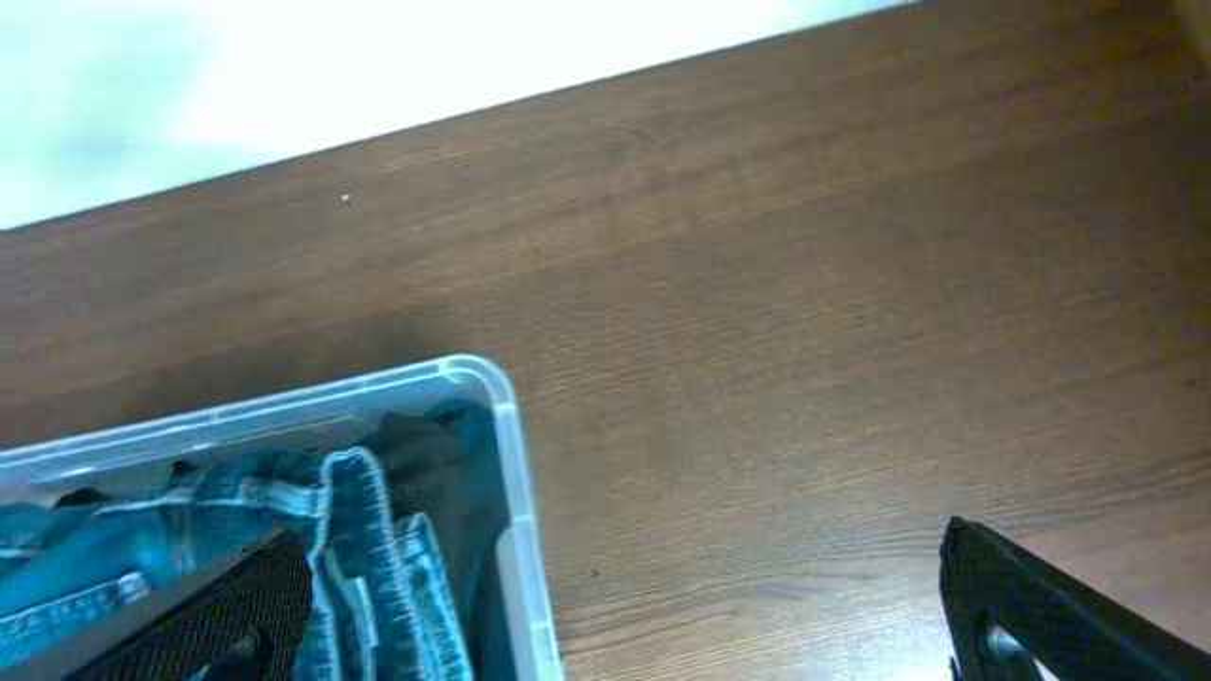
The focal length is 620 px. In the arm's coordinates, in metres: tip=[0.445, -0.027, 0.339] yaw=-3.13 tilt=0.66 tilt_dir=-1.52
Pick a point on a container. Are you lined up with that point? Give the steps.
Container: pixel (116, 460)
Spot straight below the gripper: (619, 501)
Error right in the picture ≈ -0.279 m
Error up in the picture ≈ 0.023 m
Picture right, in the arm's axes = (cos(yaw), sin(yaw)) = (cos(-3.13), sin(-3.13)) = (-1.000, -0.012)
Picture up, in the arm's axes = (-sin(yaw), cos(yaw)) = (0.012, -1.000)
Move = error right × picture right + error up × picture up = -0.279 × (-1.000, -0.012) + 0.023 × (0.012, -1.000) = (0.279, -0.020) m
Target = tip + move = (0.445, -0.027) + (0.279, -0.020) = (0.724, -0.047) m
Length of the move = √(0.279² + (-0.020)²) = 0.280 m
Lined up (within 0.02 m)? 0.280 ≥ 0.02, so no
